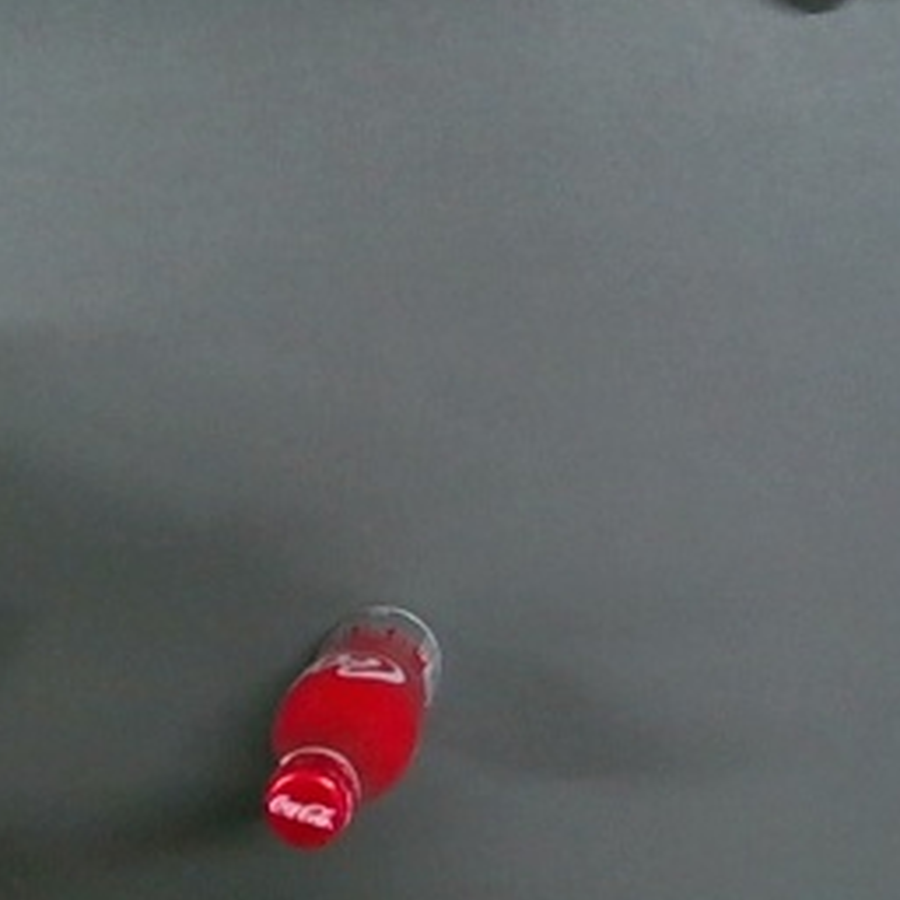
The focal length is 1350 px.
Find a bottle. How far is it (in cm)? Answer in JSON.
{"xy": [351, 716], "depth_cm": 47.8}
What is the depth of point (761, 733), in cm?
62.3
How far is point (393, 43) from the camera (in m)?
0.573
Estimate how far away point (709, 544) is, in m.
0.609
